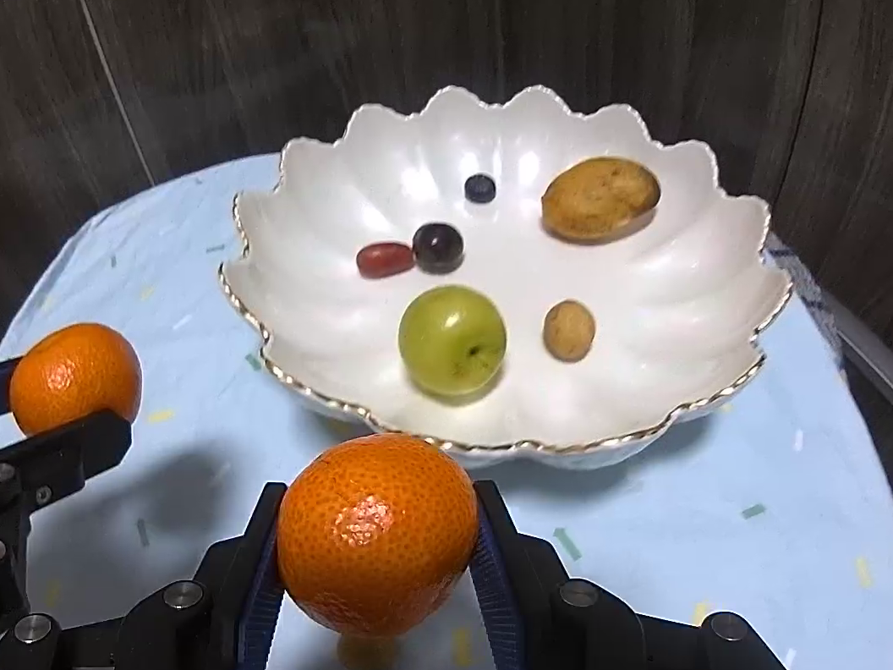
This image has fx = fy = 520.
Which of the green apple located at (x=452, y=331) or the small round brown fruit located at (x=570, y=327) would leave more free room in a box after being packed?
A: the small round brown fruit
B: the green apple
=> A
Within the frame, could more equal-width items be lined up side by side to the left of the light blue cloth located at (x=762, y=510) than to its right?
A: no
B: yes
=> B
